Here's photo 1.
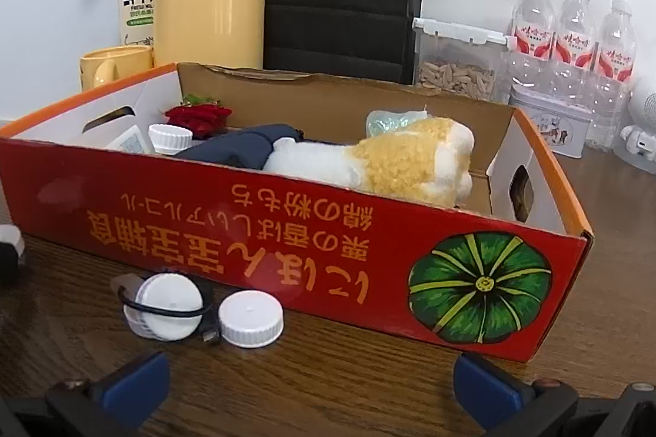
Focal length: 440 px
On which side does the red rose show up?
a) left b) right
a) left
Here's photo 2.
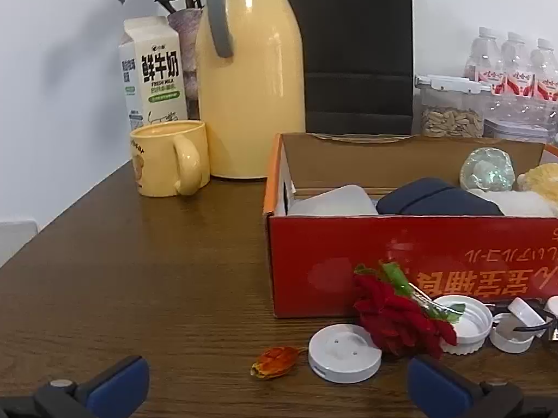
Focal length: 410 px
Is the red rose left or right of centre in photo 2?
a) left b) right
b) right
